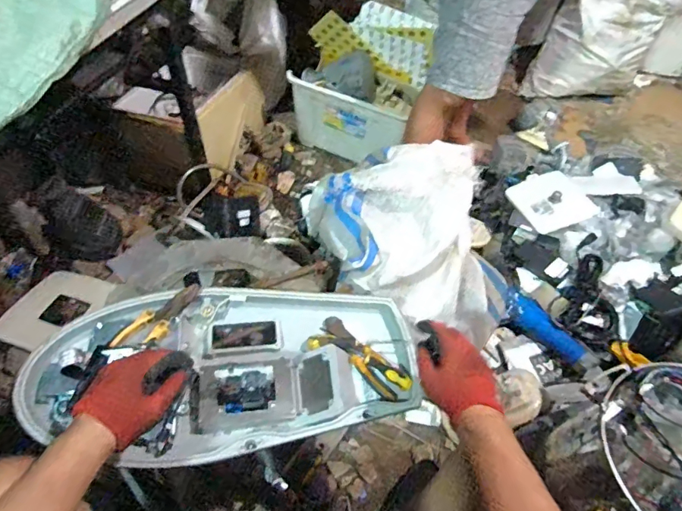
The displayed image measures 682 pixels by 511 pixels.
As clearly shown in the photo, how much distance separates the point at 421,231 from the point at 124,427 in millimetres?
582

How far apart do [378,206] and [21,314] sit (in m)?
0.916

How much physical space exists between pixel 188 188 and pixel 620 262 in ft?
3.956

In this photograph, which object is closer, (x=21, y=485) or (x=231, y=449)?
(x=21, y=485)

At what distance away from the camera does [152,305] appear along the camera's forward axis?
73.0cm

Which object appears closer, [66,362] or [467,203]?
[66,362]

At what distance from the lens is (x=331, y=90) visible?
4.674 feet

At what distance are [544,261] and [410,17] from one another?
856 mm

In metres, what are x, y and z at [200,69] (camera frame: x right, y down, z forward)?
(-0.492, -0.650, 1.565)

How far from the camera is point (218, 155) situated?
144.4cm

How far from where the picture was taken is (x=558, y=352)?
43.02 inches

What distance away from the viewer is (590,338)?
1.092 meters

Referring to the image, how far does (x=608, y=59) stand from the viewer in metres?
1.691

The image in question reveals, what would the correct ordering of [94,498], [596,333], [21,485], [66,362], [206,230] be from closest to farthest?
1. [21,485]
2. [66,362]
3. [94,498]
4. [596,333]
5. [206,230]

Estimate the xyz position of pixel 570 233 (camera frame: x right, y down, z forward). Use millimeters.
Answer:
(609, -60, 1236)

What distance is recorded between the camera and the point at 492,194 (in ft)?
4.631

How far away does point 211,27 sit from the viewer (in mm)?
1489

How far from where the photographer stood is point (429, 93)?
1.109 meters

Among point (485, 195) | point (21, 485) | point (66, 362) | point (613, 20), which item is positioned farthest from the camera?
point (613, 20)

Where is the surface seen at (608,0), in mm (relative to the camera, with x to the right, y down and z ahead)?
(931, -891, 1626)

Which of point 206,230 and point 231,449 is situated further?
point 206,230

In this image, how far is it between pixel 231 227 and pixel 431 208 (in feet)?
1.786

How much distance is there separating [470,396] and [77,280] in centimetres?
106.0
